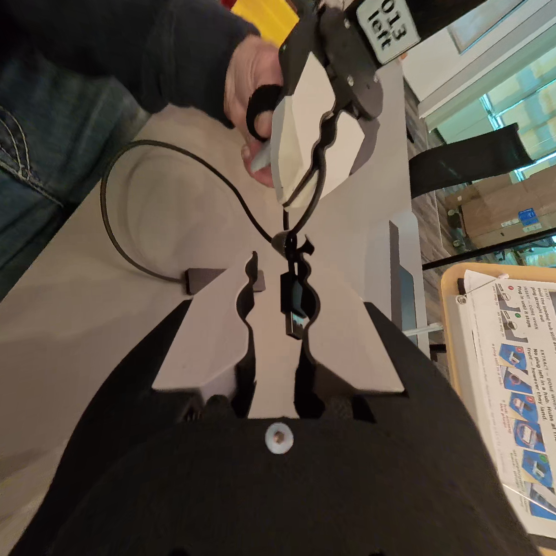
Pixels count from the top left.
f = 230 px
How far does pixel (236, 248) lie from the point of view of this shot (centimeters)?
Close to 33.6 cm.
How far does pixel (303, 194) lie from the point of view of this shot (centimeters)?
Close to 13.3 cm.
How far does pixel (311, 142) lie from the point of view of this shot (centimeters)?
Close to 13.1 cm.
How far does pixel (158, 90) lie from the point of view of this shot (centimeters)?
Close to 23.1 cm.
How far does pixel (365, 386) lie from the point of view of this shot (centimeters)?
Close to 6.4 cm.
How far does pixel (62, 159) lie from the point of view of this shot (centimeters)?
Close to 25.5 cm.
